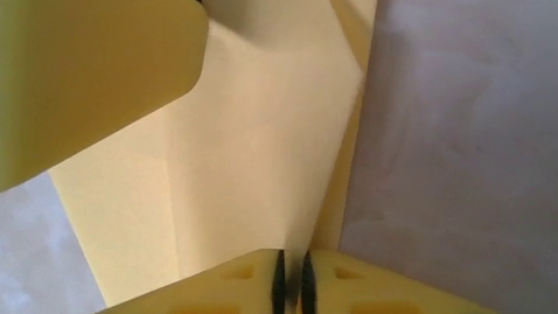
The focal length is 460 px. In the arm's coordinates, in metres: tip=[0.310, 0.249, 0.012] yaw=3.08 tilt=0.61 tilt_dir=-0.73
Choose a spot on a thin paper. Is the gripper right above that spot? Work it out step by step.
Thin paper: at (258, 140)
Going straight down, the gripper lands at: (296, 271)
Gap right in the picture ≈ -0.010 m
Gap up in the picture ≈ 0.025 m
Picture right, in the arm's axes = (cos(yaw), sin(yaw)) = (cos(3.08), sin(3.08)) = (-0.998, 0.062)
Picture up, in the arm's axes = (-sin(yaw), cos(yaw)) = (-0.062, -0.998)
Move = gap right × picture right + gap up × picture up = -0.010 × (-0.998, 0.062) + 0.025 × (-0.062, -0.998) = (0.008, -0.026) m
Target = tip + move = (0.310, 0.249) + (0.008, -0.026) = (0.318, 0.223) m
Distance to move = √(0.008² + (-0.026)²) = 0.027 m
Lined up (within 0.02 m)? 0.027 ≥ 0.02, so no
